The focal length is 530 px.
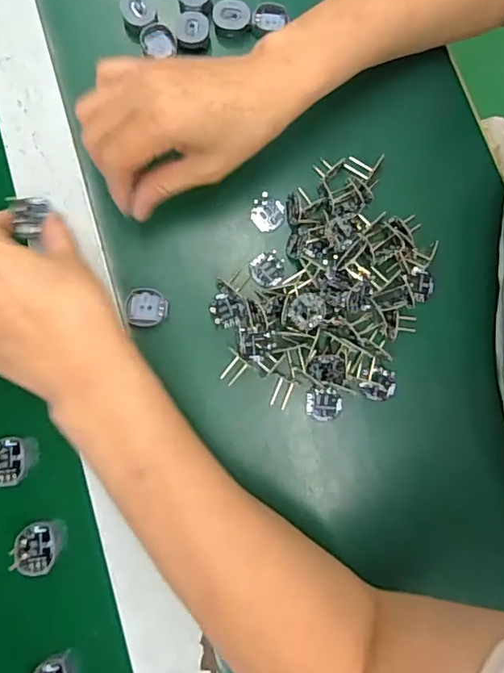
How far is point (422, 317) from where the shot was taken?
37.8 centimetres

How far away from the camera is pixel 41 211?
0.347 m

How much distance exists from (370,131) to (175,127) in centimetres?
18.3

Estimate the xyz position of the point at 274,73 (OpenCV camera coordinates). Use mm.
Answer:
(14, -158, 288)

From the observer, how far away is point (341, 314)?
1.194ft

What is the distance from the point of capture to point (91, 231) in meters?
0.368

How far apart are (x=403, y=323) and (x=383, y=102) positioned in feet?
0.559

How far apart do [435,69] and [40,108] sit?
0.301 m

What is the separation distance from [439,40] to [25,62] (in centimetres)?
30.4

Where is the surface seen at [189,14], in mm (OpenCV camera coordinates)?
(-47, -244, 357)

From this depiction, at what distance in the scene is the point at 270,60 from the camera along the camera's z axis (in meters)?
0.291

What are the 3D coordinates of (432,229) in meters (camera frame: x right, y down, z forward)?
(0.131, -0.083, 0.376)

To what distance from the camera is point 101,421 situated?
0.274 metres

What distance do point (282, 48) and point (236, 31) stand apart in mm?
96

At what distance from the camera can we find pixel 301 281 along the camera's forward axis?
0.368m

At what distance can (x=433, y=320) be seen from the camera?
1.240ft

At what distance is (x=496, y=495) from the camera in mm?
387
